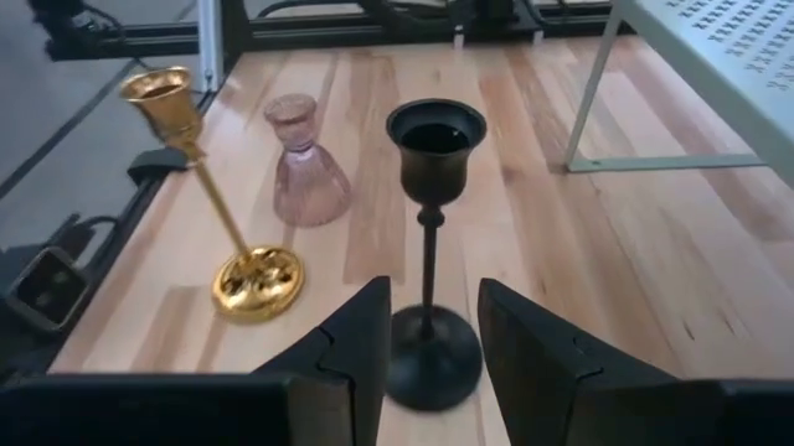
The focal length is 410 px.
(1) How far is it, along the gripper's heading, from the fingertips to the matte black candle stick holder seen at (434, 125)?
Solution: About 4.6 centimeters
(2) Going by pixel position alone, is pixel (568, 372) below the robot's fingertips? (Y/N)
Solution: Y
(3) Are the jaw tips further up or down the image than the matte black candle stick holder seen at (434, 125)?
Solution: Down
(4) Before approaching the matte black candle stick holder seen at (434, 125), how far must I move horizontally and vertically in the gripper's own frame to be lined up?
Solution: Right 0.2 centimeters; up 3.9 centimeters
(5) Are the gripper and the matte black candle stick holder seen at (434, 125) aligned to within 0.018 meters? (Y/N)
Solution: N
